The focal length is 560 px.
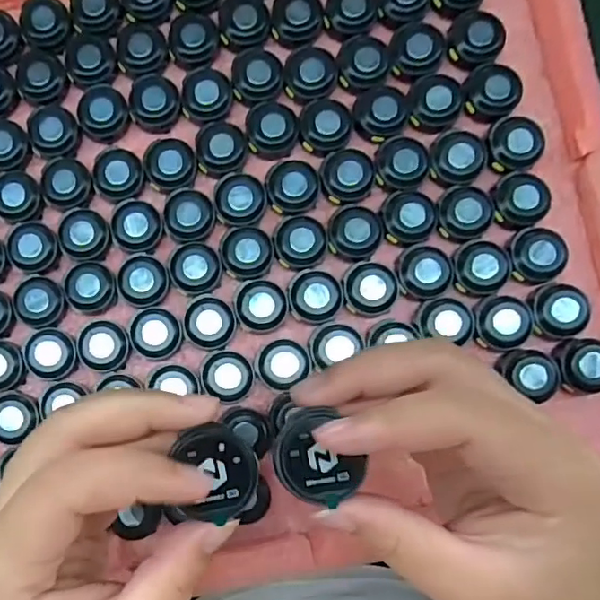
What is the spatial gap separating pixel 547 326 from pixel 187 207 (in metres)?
0.204

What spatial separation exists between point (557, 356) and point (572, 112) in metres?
0.136

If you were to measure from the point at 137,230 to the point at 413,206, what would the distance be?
0.500 feet

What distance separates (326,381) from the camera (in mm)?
183

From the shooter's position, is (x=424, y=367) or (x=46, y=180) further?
(x=46, y=180)

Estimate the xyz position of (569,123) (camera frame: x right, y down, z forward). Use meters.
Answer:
(0.143, -0.093, 0.359)

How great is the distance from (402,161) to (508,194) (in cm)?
6.0

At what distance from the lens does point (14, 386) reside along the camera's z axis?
287mm

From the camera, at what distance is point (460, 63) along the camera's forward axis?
1.179ft

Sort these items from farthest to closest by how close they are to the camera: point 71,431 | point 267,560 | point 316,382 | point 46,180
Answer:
point 46,180 > point 267,560 > point 316,382 > point 71,431

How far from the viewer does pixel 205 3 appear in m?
0.349

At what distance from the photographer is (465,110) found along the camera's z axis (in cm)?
35.6

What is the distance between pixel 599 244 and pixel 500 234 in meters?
0.051

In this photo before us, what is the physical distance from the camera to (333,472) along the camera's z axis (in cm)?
17.7

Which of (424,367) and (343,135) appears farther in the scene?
(343,135)

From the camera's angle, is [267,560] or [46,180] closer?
[267,560]

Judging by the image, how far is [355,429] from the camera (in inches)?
6.51

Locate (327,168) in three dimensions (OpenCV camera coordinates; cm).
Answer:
(1.2, -7.1, 33.3)

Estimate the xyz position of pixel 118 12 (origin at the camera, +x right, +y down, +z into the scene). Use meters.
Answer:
(-0.109, -0.166, 0.337)

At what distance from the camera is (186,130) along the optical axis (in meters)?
0.338

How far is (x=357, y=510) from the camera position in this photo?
0.576 feet

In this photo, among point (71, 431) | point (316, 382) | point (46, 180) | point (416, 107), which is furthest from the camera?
point (416, 107)

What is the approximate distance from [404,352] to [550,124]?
9.36 inches
